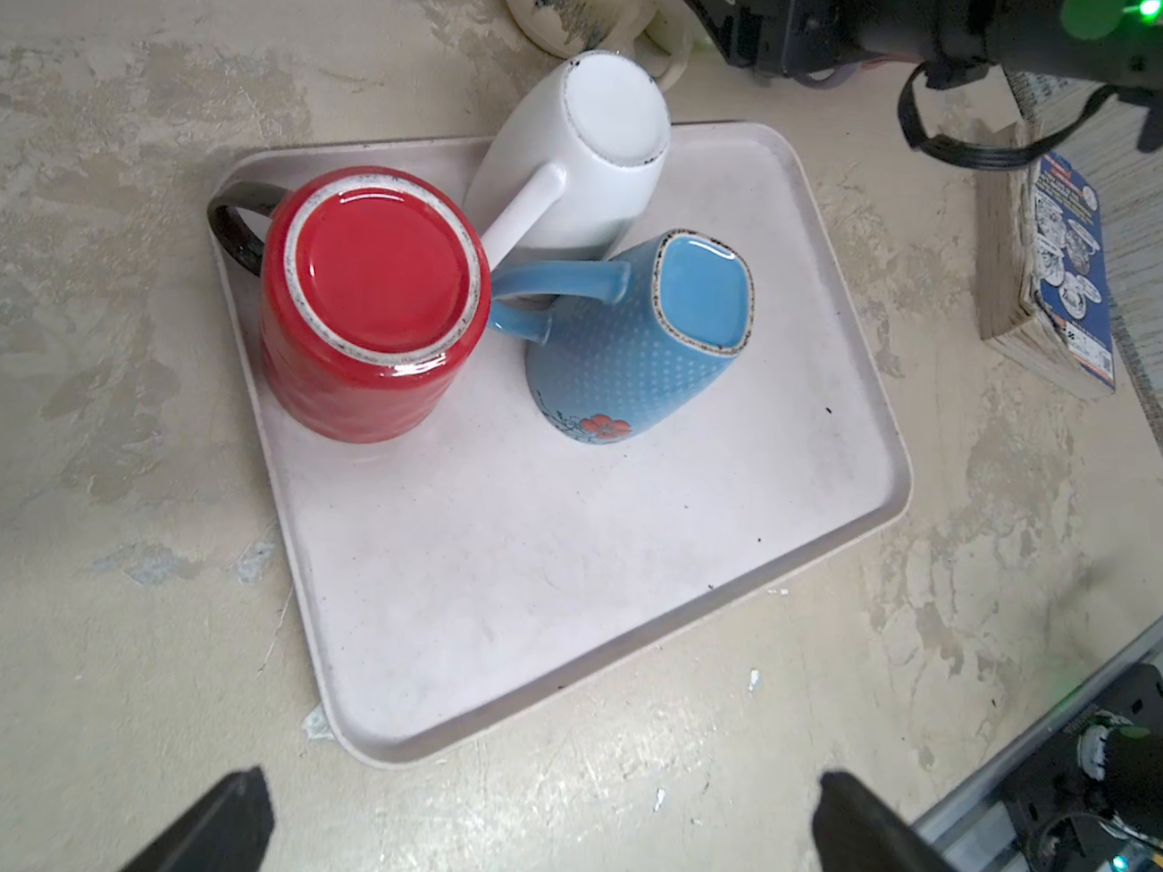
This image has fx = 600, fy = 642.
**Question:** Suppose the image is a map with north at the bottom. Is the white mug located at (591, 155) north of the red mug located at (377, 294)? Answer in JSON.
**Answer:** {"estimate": "no"}

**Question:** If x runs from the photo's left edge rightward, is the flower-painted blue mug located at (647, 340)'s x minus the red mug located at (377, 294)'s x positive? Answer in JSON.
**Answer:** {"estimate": "yes"}

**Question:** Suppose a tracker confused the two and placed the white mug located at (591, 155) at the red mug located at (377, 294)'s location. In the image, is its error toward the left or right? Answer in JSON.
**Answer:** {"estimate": "left"}

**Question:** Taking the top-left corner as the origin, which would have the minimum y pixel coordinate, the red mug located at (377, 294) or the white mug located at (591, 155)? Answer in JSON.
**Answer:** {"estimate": "the white mug"}

